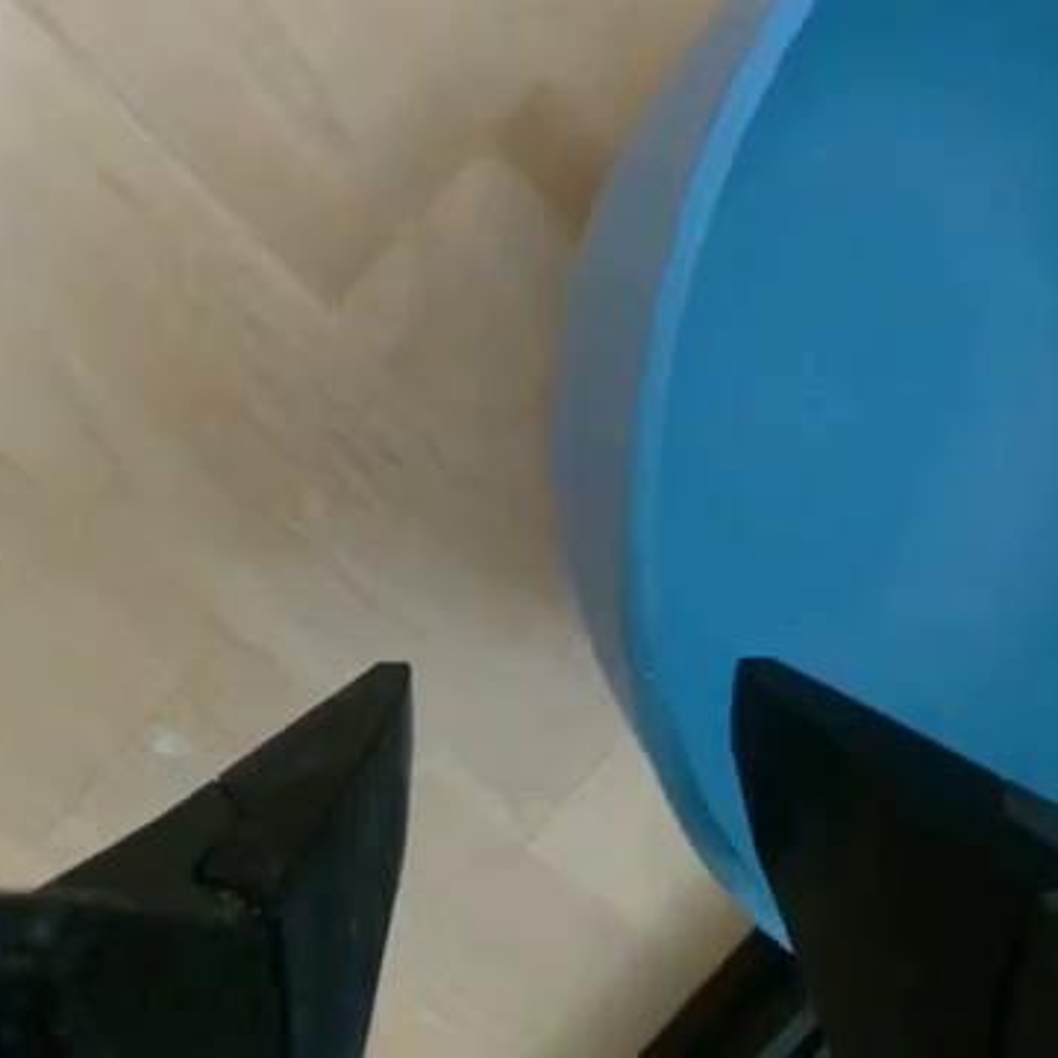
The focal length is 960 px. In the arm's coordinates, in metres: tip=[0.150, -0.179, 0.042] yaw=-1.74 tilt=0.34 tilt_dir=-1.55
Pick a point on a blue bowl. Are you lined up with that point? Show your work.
Blue bowl: pixel (1003, 442)
Where the gripper would land: (445, 568)
Offset right in the image ≈ 0.095 m
Offset up in the image ≈ 0.018 m
Image right, in the arm's axes = (cos(yaw), sin(yaw)) = (cos(-1.74), sin(-1.74)) = (-0.168, -0.986)
Image up, in the arm's axes = (-sin(yaw), cos(yaw)) = (0.986, -0.168)
Move = offset right · image right + offset up · image up = 0.095 · (-0.168, -0.986) + 0.018 · (0.986, -0.168) = (0.002, -0.097) m
Goal = tip + move = (0.150, -0.179) + (0.002, -0.097) = (0.152, -0.276) m
Distance to move = √(0.002² + (-0.097)²) = 0.097 m
Lined up (within 0.02 m)? 0.097 ≥ 0.02, so no
